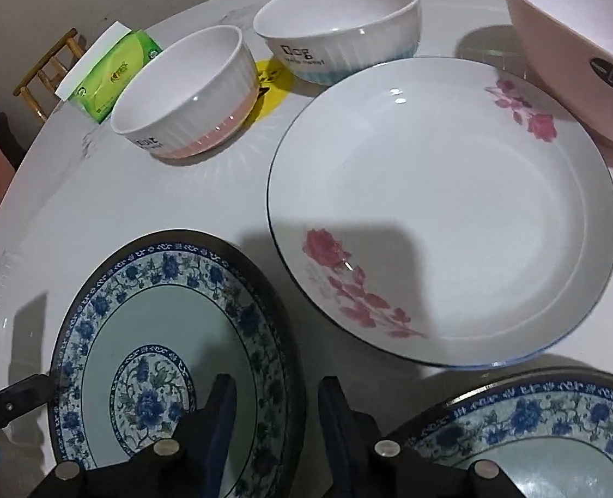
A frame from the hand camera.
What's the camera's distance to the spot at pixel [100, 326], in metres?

~0.192m

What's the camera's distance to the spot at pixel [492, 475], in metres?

~0.059m

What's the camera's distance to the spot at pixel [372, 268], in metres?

~0.151m

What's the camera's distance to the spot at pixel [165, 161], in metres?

~0.256m

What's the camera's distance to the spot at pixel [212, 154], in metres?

~0.235m

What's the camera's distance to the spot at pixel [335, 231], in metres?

~0.163m

